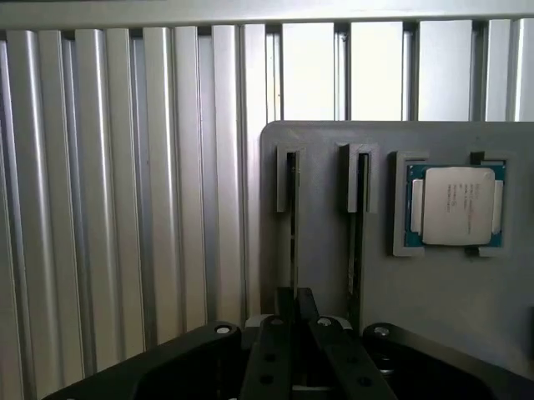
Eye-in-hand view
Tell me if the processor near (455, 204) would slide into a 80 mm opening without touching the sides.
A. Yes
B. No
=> A
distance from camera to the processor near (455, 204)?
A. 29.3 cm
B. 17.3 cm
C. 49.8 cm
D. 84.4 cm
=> B
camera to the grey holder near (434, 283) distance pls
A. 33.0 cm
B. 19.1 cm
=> B
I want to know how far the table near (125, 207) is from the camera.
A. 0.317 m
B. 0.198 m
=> B
